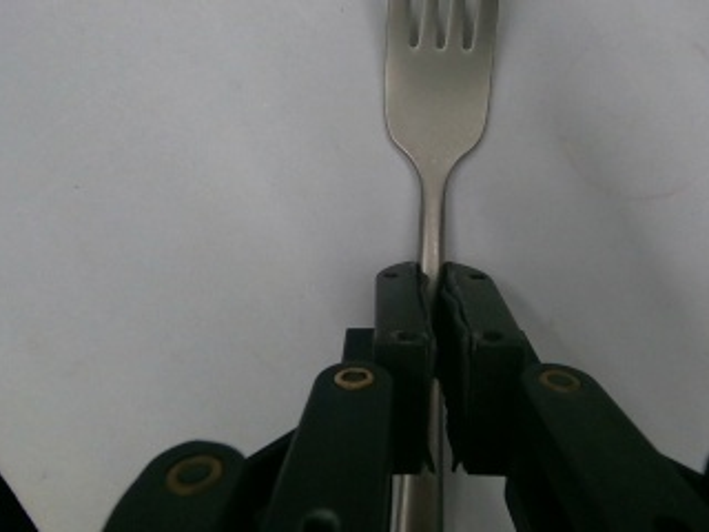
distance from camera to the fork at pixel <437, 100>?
It's about 0.090 m away.

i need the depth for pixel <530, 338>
I'd say 0.108 m.

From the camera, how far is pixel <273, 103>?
Around 0.112 m.

